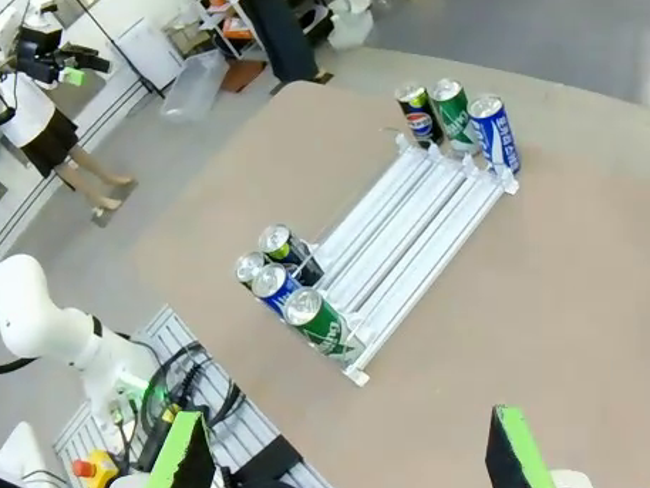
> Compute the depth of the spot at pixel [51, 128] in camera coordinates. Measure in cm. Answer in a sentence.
The spot at pixel [51, 128] is at a depth of 278.9 centimetres.
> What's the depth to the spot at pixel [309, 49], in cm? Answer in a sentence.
Along the camera's viewing axis, the spot at pixel [309, 49] is 277.1 centimetres out.
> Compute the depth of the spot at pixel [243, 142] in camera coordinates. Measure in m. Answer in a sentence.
From where the picture was taken, the spot at pixel [243, 142] is about 1.201 metres away.
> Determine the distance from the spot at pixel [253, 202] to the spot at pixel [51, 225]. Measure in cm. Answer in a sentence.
The estimated distance from the spot at pixel [51, 225] to the spot at pixel [253, 202] is 348.3 centimetres.
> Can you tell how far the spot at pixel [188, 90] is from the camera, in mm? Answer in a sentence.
From the lens, the spot at pixel [188, 90] is about 3389 millimetres away.
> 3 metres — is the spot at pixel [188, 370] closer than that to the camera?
Yes
